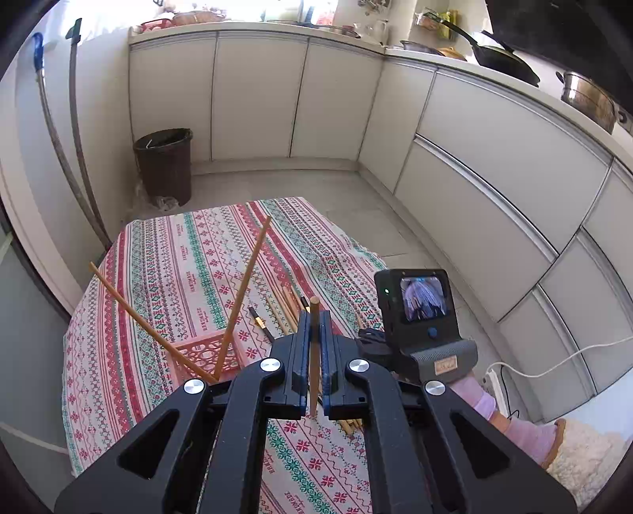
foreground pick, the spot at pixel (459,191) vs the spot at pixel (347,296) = spot at pixel (347,296)
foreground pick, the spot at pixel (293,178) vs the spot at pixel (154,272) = spot at pixel (154,272)
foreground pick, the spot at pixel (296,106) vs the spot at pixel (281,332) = spot at pixel (281,332)
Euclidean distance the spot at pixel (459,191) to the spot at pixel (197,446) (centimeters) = 90
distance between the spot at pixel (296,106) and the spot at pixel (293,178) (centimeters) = 38
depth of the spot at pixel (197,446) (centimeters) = 4
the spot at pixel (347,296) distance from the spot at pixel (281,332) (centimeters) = 13
